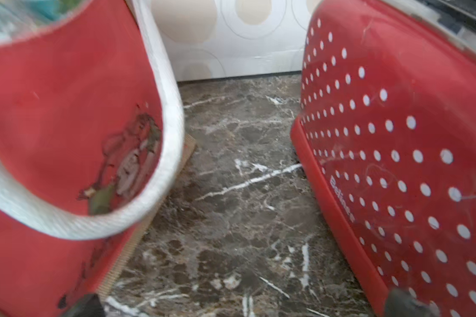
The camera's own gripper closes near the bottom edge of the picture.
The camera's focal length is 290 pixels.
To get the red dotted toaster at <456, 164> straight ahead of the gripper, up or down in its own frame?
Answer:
up
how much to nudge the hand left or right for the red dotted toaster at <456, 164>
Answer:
right: 3.8 in
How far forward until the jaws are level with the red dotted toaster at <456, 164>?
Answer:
2.0 in
